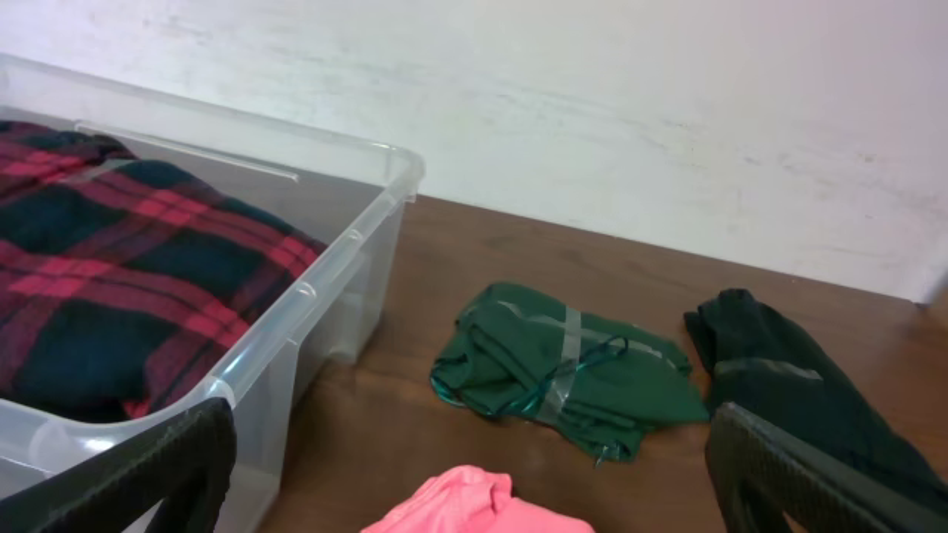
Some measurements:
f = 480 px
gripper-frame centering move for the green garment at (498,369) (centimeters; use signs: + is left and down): (-1.8, 12.2)
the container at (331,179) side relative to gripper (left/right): left
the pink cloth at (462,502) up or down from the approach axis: down
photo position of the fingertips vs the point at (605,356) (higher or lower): lower
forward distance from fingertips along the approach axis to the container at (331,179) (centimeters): 27.9
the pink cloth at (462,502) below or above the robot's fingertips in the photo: below
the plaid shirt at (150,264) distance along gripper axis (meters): 0.144
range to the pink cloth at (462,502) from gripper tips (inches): 6.3
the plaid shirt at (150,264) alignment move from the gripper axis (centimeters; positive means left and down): (16.1, 2.8)
